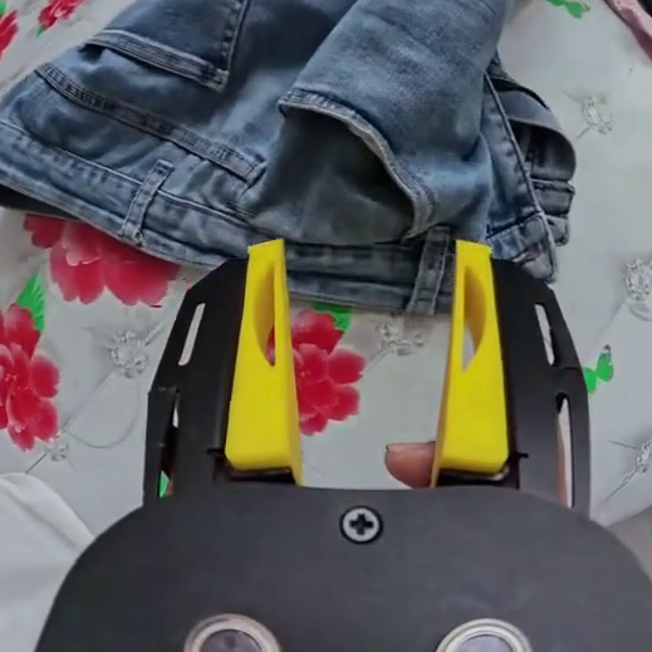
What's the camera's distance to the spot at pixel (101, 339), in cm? Looks like 24.0 cm.
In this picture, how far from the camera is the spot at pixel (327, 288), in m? It's roughly 0.213 m from the lens.
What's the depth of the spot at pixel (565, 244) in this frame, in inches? Around 8.3 in.
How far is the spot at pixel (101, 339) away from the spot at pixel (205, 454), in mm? I'd say 226 mm.
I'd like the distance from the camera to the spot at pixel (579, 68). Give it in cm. Its depth is about 19.7 cm.
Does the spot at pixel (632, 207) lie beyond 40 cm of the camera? No
